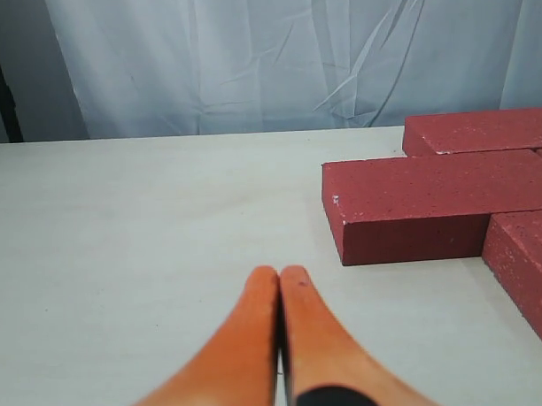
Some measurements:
please estimate depth for the paving at (417, 200)
about 40.9 centimetres

please estimate depth for the point at (198, 185)
about 55.2 centimetres

please estimate depth for the point at (41, 273)
about 41.7 centimetres

please estimate depth for the point at (353, 217)
about 39.0 centimetres

